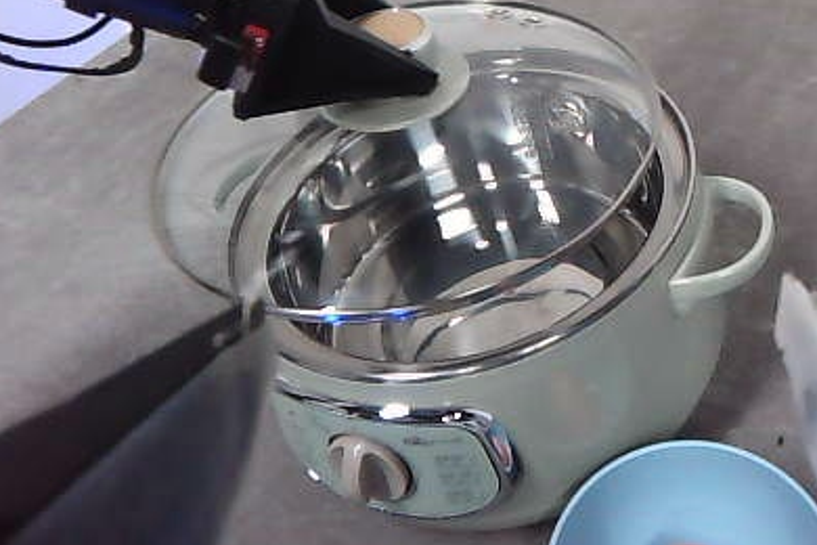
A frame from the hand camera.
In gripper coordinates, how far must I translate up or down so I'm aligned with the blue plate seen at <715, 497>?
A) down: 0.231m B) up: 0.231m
A) down: 0.231m

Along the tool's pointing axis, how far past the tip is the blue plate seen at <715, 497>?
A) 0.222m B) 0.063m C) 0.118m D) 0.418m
A) 0.222m

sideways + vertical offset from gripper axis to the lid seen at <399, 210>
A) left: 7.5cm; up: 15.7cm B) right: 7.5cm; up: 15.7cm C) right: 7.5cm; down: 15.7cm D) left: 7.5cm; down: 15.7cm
D) left: 7.5cm; down: 15.7cm

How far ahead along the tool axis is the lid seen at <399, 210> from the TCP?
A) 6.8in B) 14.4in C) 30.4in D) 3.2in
B) 14.4in

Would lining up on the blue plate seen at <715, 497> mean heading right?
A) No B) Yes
B) Yes

